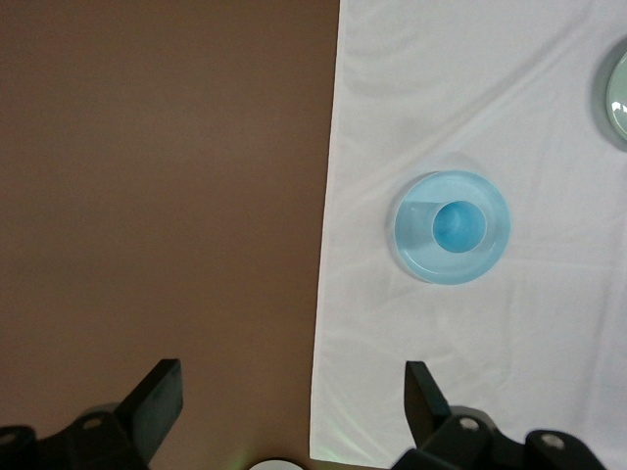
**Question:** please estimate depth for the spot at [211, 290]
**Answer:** 25.3 inches.

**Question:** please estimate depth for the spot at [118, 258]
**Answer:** 25.1 inches.

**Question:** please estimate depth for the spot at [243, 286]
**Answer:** 25.2 inches.

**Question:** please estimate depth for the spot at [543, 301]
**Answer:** 24.9 inches.

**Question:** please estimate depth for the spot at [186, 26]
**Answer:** 22.6 inches.

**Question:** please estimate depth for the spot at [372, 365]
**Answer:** 26.0 inches.

